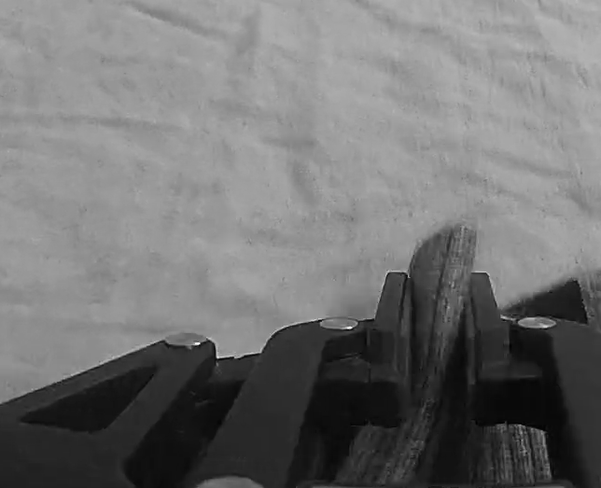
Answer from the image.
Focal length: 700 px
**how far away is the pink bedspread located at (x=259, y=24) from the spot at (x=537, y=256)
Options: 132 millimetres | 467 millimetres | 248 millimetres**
132 millimetres

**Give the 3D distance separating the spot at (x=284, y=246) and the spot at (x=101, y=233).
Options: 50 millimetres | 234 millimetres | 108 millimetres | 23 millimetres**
50 millimetres

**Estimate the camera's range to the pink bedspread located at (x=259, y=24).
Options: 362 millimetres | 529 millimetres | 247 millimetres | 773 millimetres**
247 millimetres

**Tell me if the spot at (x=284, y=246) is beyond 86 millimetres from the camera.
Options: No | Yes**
Yes

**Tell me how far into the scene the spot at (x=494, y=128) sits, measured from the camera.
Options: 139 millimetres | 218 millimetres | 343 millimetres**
218 millimetres

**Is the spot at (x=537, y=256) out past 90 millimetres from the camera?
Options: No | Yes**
Yes

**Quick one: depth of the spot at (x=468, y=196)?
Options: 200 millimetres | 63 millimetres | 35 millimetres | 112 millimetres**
200 millimetres

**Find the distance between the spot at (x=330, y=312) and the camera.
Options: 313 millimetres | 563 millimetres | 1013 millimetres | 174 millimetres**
174 millimetres

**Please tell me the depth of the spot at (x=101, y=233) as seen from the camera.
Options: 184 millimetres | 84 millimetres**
184 millimetres

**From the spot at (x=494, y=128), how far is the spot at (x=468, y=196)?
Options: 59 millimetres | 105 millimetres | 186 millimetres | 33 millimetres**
33 millimetres

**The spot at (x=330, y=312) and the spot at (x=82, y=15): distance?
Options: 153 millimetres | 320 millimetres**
153 millimetres

